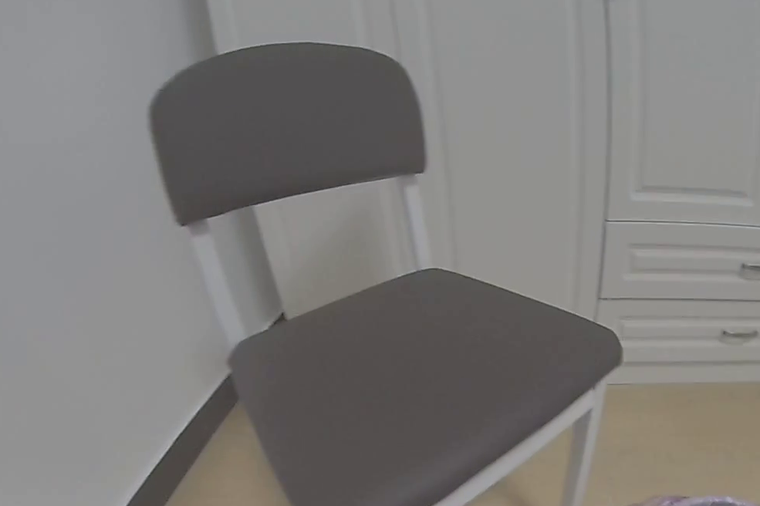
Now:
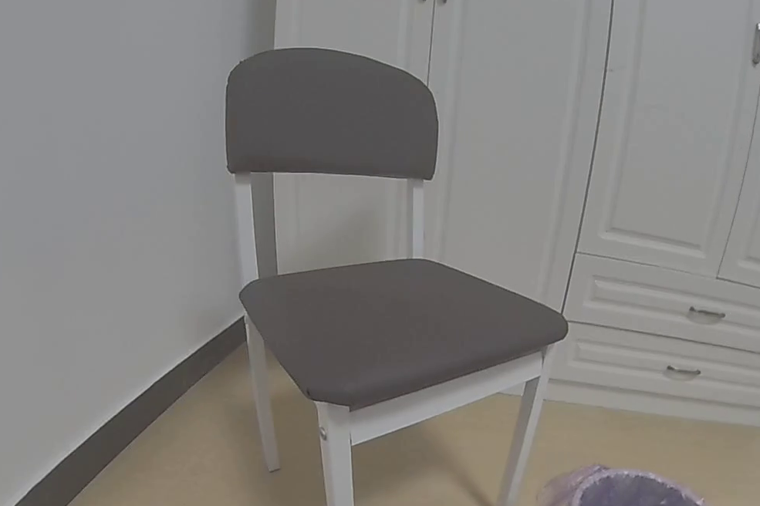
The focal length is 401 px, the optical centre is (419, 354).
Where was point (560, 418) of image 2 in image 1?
[611, 404]
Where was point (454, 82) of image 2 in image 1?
[432, 47]
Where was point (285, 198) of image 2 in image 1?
[269, 215]
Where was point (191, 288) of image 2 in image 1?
[193, 331]
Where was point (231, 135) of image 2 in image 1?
[171, 179]
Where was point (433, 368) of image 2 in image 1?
[463, 464]
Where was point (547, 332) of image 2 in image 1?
[596, 361]
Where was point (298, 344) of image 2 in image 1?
[293, 451]
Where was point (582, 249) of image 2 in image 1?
[613, 217]
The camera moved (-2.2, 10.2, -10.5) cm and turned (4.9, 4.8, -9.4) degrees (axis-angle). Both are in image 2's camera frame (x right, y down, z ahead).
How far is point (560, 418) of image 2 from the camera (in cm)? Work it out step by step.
Same point in image 1: (611, 404)
Lens distortion: too large to triangulate
Depth by eye ≈ 107.9 cm
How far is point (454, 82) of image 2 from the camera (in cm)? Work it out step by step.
Same point in image 1: (432, 47)
Lens distortion: too large to triangulate
Depth by eye ≈ 80.1 cm
